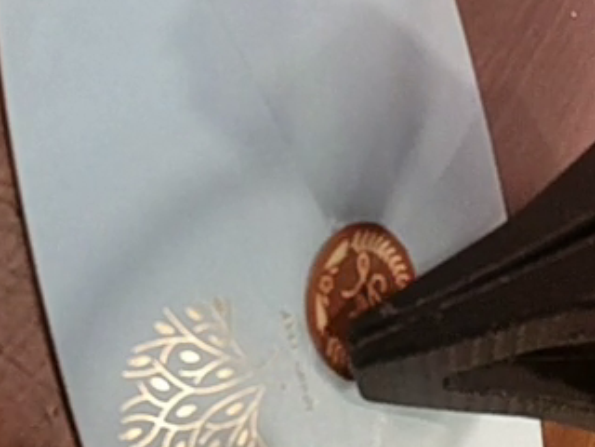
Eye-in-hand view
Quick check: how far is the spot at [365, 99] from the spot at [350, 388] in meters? 0.056
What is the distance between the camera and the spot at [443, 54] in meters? 0.142
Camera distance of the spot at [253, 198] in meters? 0.104
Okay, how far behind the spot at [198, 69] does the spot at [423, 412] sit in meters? 0.025
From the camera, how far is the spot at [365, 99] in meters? 0.123
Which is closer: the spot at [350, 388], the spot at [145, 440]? spot at [145, 440]
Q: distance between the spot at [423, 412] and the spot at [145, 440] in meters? 0.062
